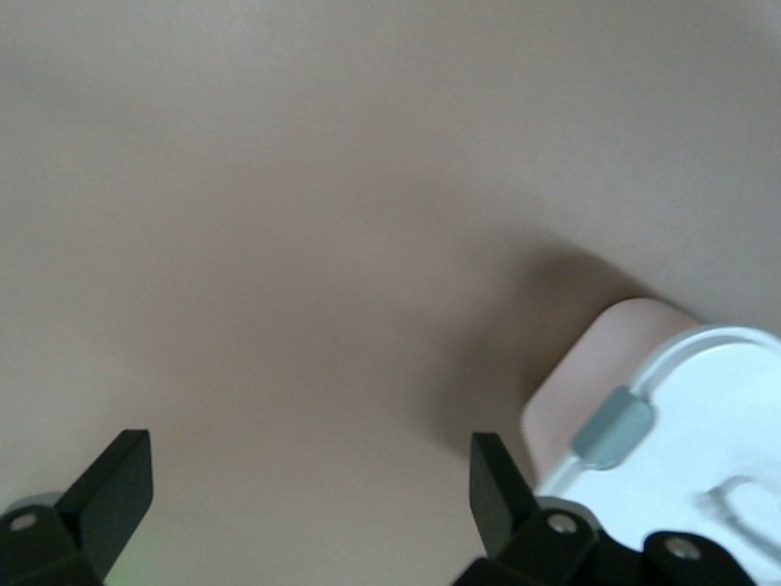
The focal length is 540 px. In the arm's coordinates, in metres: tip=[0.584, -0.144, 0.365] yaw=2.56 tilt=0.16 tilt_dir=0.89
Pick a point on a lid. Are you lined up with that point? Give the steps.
Lid: at (683, 452)
Going straight down, the gripper lands at: (339, 228)
Error right in the picture ≈ 0.263 m
Error up in the picture ≈ -0.149 m
Picture right, in the arm's axes = (cos(yaw), sin(yaw)) = (cos(2.56), sin(2.56)) = (-0.836, 0.549)
Picture up, in the arm's axes = (-sin(yaw), cos(yaw)) = (-0.549, -0.836)
Move = error right × picture right + error up × picture up = 0.263 × (-0.836, 0.549) + (-0.149) × (-0.549, -0.836) = (-0.138, 0.269) m
Target = tip + move = (0.584, -0.144) + (-0.138, 0.269) = (0.446, 0.125) m
Distance to move = √((-0.138)² + 0.269²) = 0.302 m
Lined up (within 0.02 m)? 0.302 ≥ 0.02, so no
